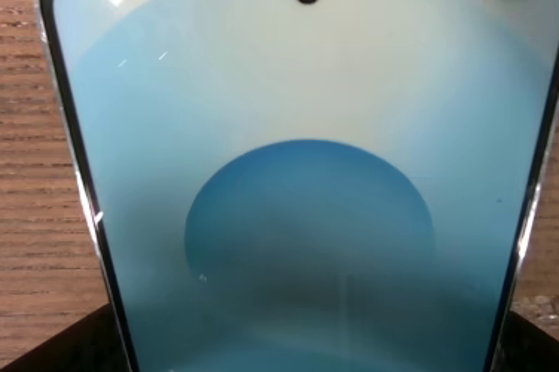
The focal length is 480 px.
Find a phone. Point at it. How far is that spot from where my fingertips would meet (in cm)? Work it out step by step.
Where the fingertips would meet: at (309, 332), depth ≈ 9.5 cm
Phone: at (308, 85), depth ≈ 6.7 cm
Ahead = object depth - fingertip depth = 6.7 - 9.5 = -2.8 cm
Right of the fingertips ≈ 0.0 cm
Down from the fingertips ≈ -4.4 cm
Distance = √(ahead² + right² + down²) = √((-2.8)² + 0.0² + (-4.4)²) = 5.2 cm
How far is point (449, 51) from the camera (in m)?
0.07
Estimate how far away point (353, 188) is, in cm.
7.4
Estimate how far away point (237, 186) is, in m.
0.07
